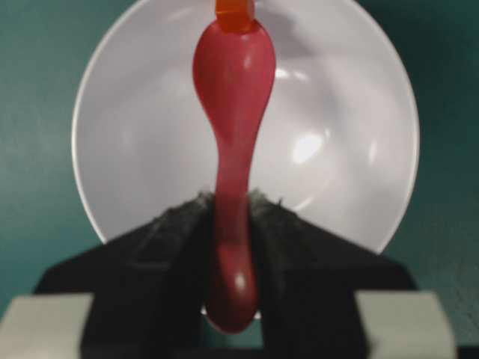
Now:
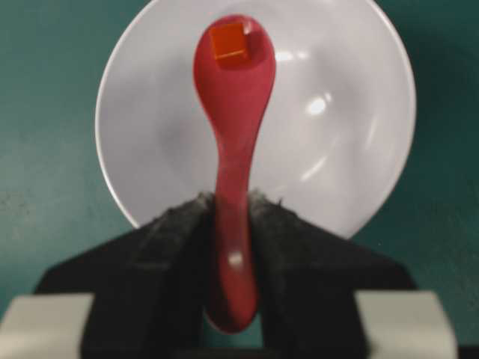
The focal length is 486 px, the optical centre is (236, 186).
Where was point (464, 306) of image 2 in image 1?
[461, 317]
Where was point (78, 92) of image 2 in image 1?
[56, 87]
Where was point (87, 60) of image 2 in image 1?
[62, 50]
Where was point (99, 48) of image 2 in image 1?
[73, 36]
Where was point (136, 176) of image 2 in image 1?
[123, 202]
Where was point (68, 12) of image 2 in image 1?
out of view
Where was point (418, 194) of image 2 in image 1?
[420, 204]
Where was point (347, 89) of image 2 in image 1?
[346, 100]
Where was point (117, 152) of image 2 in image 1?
[101, 181]
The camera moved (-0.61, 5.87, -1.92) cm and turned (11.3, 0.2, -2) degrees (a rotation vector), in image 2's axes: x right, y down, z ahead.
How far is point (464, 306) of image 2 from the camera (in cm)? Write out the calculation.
Same point in image 1: (461, 317)
Lens distortion: small
With the camera's turn undone = (461, 317) rotated by (-11.3, -0.2, 2) degrees = (470, 435)
Parallax in y = 435 - 306 = 129 px
Pixels from centre = 435 - 186 = 249 px
Depth = (focal length * move down - pixels from centre * move ahead) / parallax = (486 * 5.87 - 249 * (-1.92)) / 129 = (2852.82 - (-478.08)) / 129 = 3330.9 / 129 = 25.8 cm
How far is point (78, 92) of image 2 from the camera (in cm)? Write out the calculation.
Same point in image 1: (56, 87)
Lens distortion: small
With the camera's turn undone = (56, 87) rotated by (-11.3, -0.2, 2) degrees = (60, 178)
Parallax in y = 178 - 92 = 86 px
Pixels from centre = 178 - 186 = -8 px
Depth = (focal length * move down - pixels from centre * move ahead) / parallax = (486 * 5.87 - (-8) * (-1.92)) / 86 = (2852.82 - 15.36) / 86 = 2837.46 / 86 = 33.0 cm
